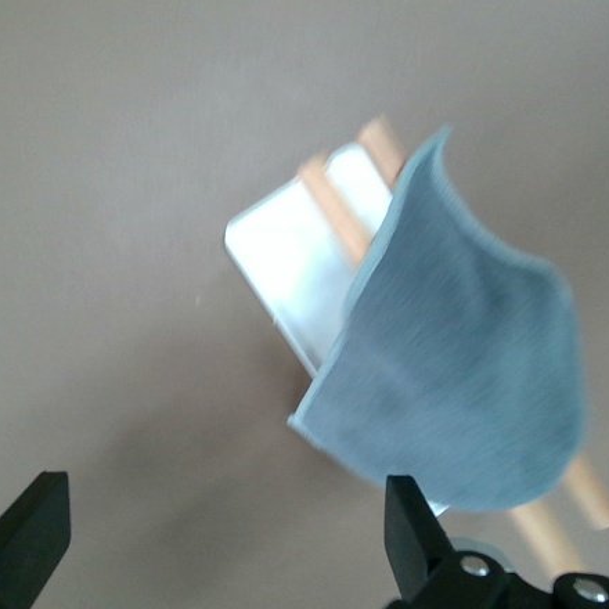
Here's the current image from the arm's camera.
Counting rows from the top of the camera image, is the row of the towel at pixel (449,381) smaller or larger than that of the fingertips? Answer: Smaller
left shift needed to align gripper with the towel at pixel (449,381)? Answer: No
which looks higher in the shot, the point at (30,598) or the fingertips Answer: The fingertips
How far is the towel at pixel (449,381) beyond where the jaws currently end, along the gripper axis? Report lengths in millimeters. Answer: 80
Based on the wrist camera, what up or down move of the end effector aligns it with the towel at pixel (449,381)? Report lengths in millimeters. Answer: up by 11
